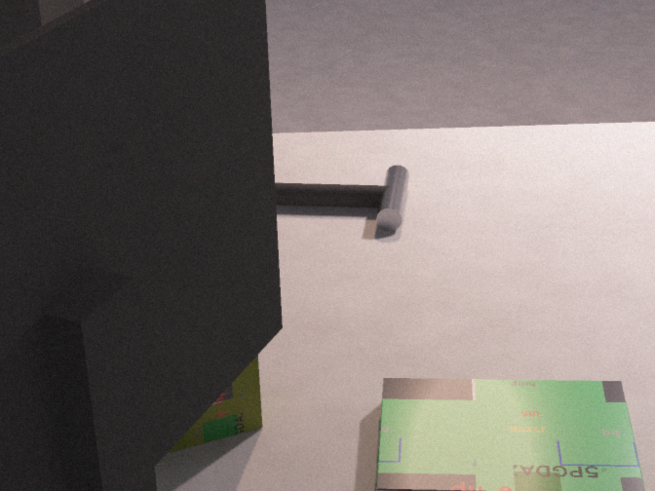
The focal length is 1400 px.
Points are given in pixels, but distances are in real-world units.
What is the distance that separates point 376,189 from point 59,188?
758 millimetres

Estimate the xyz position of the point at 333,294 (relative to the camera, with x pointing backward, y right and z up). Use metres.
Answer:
(-1.344, 0.006, -0.047)

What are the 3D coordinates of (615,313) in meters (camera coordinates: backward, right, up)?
(-1.297, 0.267, -0.063)

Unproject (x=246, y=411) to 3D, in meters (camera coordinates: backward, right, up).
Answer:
(-1.135, -0.066, -0.135)

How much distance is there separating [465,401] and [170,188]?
370mm

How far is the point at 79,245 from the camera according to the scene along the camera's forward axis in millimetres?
791

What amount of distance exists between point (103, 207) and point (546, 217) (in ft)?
2.493

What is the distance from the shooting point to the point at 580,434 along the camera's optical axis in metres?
1.088

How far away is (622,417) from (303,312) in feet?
1.111

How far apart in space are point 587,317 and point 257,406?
1.119ft

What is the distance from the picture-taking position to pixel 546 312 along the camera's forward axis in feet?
4.274

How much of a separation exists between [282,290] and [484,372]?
0.238 metres

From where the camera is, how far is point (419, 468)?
1.056 meters

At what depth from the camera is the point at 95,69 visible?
776mm

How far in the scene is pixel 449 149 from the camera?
5.391 feet

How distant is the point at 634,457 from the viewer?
1060 mm

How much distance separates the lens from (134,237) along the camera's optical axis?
84.5 centimetres

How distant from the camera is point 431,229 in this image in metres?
1.461
